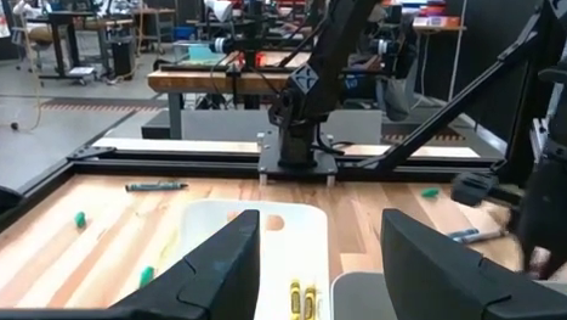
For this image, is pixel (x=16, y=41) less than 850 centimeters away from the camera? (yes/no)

Yes.

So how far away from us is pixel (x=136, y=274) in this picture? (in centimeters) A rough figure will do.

41 centimeters.

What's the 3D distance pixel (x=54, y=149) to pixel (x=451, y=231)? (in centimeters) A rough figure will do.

341 centimeters.

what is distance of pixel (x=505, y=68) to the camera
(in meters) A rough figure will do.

0.58 meters.

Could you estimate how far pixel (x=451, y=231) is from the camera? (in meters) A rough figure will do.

0.50 meters.

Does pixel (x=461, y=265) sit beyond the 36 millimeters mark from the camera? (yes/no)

Yes.

